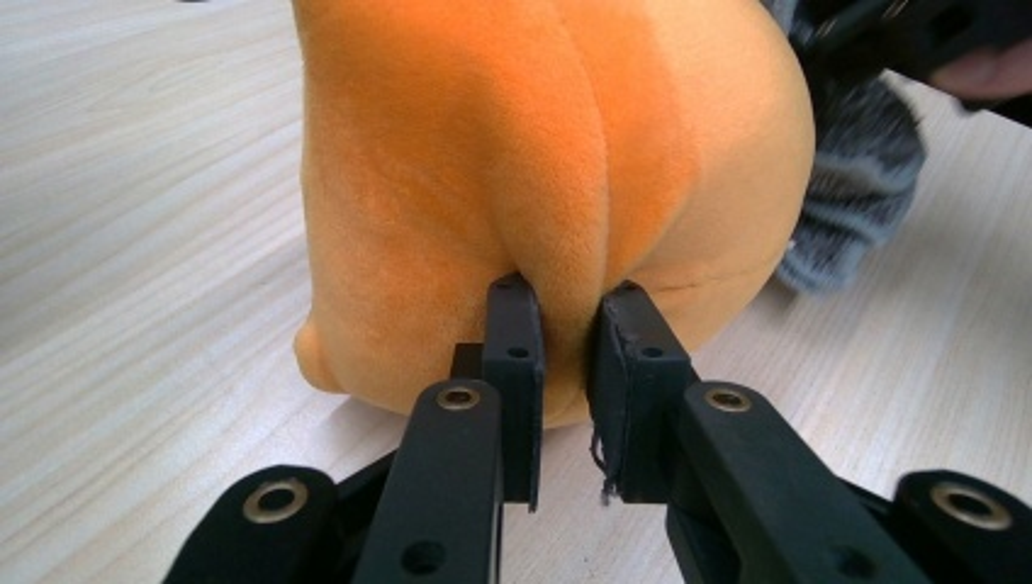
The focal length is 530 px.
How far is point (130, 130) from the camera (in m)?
0.221
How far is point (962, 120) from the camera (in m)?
0.286
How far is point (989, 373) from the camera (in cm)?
18.6
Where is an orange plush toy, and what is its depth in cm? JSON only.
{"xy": [548, 183], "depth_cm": 8.4}
